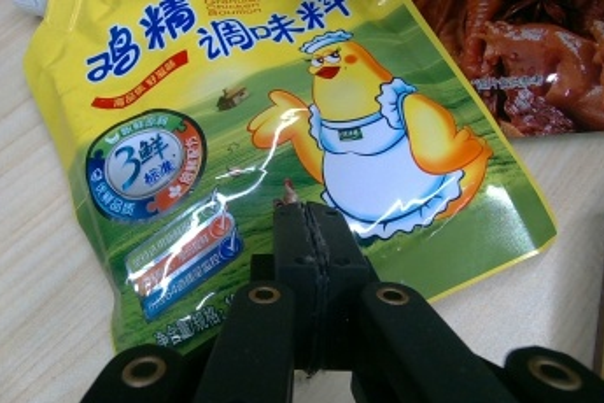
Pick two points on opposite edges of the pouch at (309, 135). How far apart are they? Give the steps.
True span ≈ 14.3 cm
Edges: (71, 187), (478, 99)
Span in the image = √((478 - 71)² + (187 - 99)²) = 416 px
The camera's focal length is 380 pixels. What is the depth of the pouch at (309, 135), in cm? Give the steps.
Depth = focal length · true span / span in the image = 380 · 14.3 / 416 = 13.1 cm
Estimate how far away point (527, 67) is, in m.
0.136
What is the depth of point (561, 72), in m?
0.134
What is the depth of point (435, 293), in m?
0.106
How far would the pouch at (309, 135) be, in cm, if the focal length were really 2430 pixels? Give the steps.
Depth = focal length · true span / span in the image = 2430 · 14.3 / 416 = 83.5 cm
